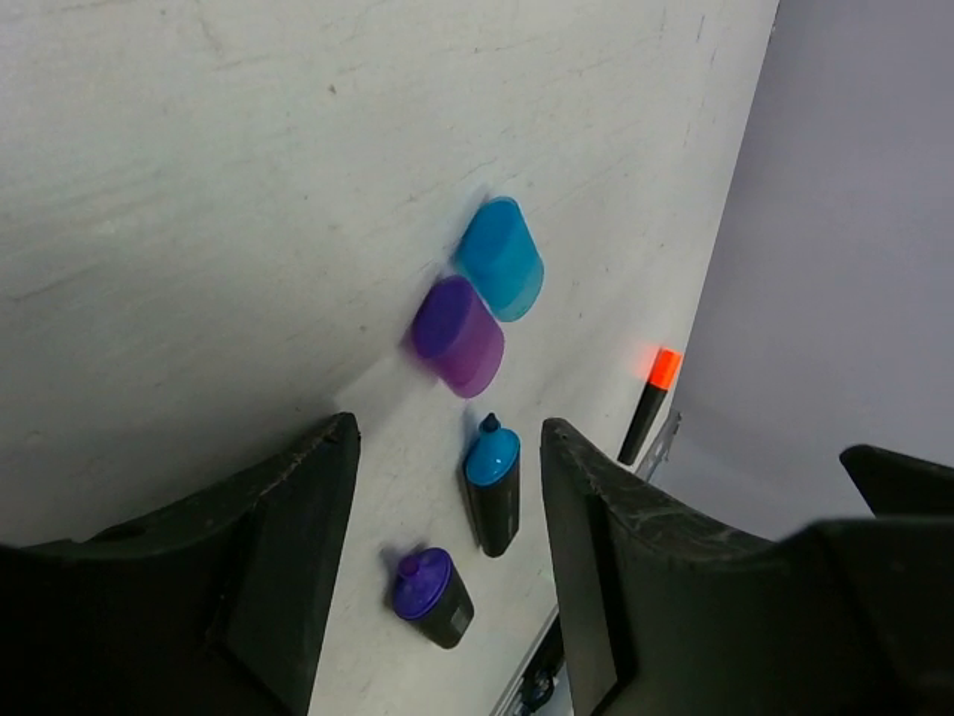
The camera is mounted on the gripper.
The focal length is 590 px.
camera-nearest of the orange cap at (664, 372) and the cyan cap at (498, 257)	the cyan cap
the cyan cap at (498, 257) distance from the orange cap at (664, 372)	0.36 m
the cyan cap at (498, 257) real-world length	0.04 m
